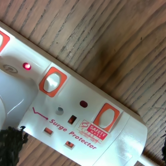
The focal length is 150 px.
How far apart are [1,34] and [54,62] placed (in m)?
0.05

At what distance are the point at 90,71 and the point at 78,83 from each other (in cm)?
2.2

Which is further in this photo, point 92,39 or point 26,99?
point 92,39

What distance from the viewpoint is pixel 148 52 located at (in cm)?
13.2

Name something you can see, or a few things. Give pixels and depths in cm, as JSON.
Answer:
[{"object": "red lamp", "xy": [26, 67], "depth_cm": 12.2}, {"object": "socket", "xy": [58, 131], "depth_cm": 13.3}]

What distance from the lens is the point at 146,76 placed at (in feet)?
0.45

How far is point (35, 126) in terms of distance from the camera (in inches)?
5.37

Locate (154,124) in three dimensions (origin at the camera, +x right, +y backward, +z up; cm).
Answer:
(7.3, -14.8, -4.2)

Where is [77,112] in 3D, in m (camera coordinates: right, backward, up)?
(-0.005, -0.127, -0.025)

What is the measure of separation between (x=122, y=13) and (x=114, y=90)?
0.07 meters

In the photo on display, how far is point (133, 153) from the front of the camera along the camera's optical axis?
130 mm

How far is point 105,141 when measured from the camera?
0.13 meters

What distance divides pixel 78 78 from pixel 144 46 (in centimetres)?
6.6

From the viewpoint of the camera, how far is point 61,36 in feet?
0.45

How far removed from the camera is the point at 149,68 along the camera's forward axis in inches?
5.32

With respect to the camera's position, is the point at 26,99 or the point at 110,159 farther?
the point at 110,159

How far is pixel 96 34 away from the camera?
0.13 m
